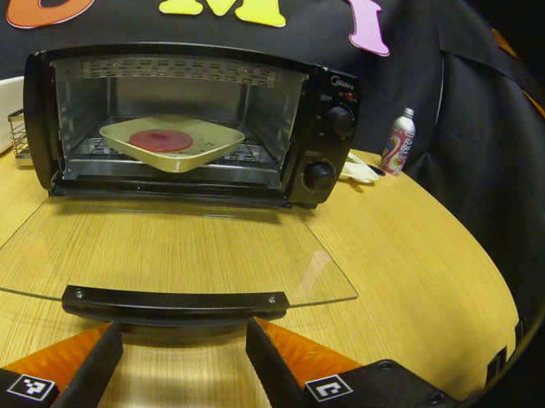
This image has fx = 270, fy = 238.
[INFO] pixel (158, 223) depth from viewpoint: 9.6 inches
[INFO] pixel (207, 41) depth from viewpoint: 20.2 inches
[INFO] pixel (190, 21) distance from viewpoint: 18.5 inches
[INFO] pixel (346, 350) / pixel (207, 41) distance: 27.5 inches
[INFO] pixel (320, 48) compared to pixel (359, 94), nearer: pixel (359, 94)
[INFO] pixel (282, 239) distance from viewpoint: 10.7 inches
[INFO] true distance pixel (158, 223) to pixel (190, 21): 22.9 inches
